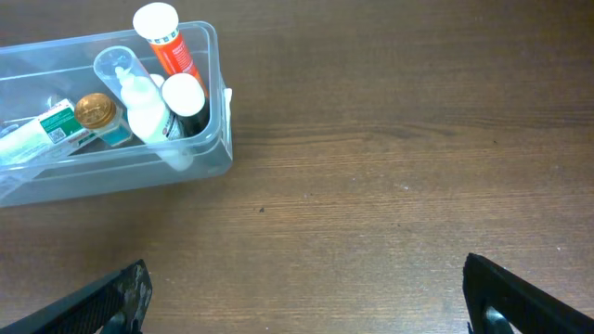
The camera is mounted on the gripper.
The white cap @ [182, 92]: still ahead of the fingertips after they advance 0.3 m in the direction they face? Yes or no?
=> No
Before approaching the white cap @ [182, 92], how far must I move horizontally and vertically to be lined up (meters)? Use a full sentence.
=> To center the white cap @ [182, 92] on the tool axis, the gripper moves 0.091 m to the left and 0.025 m up.
Report fingertip-to-container @ [46, 69] range. [meters] Tell me briefly.
=> The container @ [46, 69] lies roughly 0.378 m from the fingertips.
